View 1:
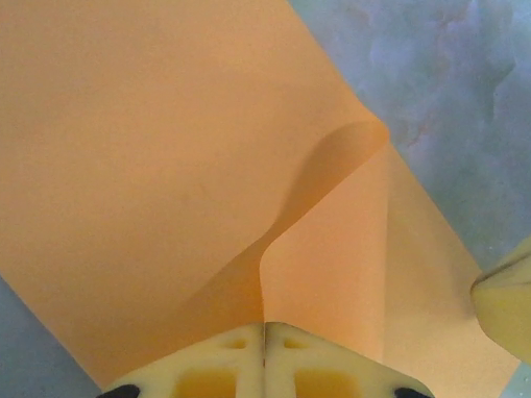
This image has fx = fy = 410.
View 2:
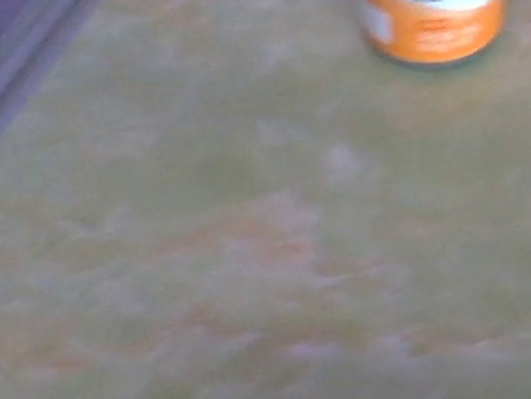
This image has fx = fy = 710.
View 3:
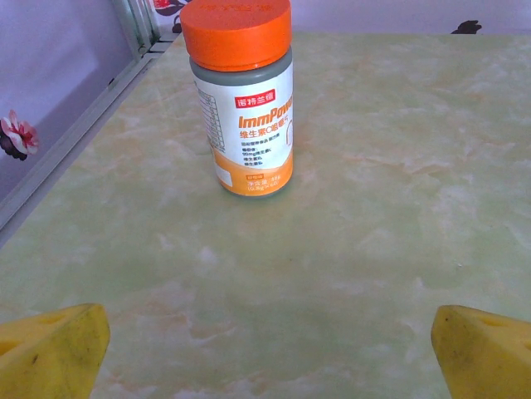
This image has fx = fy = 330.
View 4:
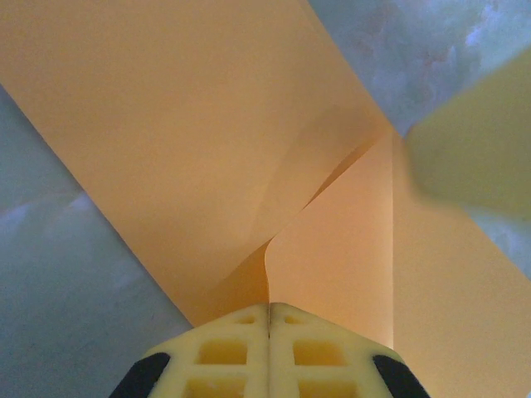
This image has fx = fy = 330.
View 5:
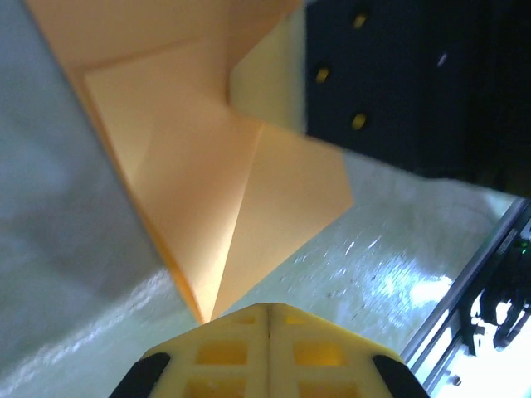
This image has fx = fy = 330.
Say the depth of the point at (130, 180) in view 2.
0.256 m

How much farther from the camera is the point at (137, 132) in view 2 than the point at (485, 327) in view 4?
0.141 m

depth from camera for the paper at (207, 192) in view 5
0.123 m

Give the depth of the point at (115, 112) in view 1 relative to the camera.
0.096 m

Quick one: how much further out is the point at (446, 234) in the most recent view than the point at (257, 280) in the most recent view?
0.109 m

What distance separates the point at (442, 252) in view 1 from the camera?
0.124 m

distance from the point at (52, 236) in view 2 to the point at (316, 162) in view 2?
0.093 m

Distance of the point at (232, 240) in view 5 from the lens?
0.132 m

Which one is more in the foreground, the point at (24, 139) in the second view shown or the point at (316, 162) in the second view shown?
The point at (316, 162) in the second view shown

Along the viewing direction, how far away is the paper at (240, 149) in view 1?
0.106 m

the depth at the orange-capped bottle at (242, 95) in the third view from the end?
0.157 m

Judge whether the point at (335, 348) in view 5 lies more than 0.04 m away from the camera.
Yes

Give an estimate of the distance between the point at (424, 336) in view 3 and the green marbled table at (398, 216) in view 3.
0.072 m

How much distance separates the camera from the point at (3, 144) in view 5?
0.085 m

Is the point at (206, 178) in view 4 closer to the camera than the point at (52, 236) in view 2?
Yes

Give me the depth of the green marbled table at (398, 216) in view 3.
0.200 m

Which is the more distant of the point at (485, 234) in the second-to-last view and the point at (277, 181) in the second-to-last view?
The point at (485, 234) in the second-to-last view

